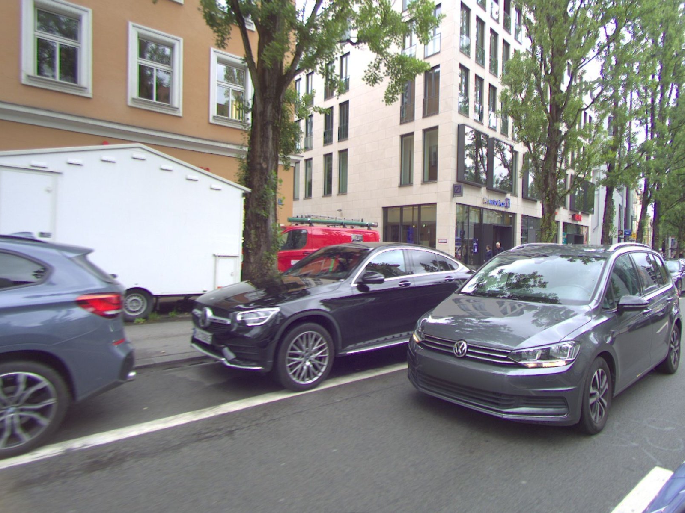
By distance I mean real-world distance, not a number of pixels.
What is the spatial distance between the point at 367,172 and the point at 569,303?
25.8 metres

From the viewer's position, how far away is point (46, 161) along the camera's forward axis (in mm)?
6926

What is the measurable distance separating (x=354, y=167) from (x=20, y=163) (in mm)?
24441

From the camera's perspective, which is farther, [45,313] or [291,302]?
[291,302]

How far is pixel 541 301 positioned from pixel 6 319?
436 centimetres

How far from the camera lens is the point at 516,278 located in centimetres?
573

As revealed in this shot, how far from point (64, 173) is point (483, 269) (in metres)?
6.74

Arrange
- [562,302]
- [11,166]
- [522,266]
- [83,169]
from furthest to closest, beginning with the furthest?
[83,169], [11,166], [522,266], [562,302]

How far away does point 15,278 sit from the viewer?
326 cm

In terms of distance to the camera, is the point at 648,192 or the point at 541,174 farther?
the point at 648,192

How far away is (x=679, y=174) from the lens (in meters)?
34.8

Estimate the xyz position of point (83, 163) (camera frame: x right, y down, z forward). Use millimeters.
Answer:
(-4322, -1509, 7253)

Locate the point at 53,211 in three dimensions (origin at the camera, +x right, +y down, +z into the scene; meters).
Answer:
(-4.66, -0.70, 7.02)

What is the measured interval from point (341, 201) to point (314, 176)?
411 centimetres

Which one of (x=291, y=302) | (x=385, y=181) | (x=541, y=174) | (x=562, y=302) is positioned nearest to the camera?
(x=562, y=302)

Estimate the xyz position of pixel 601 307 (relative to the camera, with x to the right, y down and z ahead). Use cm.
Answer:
(235, 44, 378)

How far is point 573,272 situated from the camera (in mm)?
6075

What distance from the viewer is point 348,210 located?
30.6 meters

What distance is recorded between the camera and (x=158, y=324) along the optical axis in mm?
7650

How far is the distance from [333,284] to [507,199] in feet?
86.9

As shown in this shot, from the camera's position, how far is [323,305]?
474cm

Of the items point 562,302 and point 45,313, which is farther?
point 562,302

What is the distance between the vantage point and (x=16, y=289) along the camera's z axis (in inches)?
128
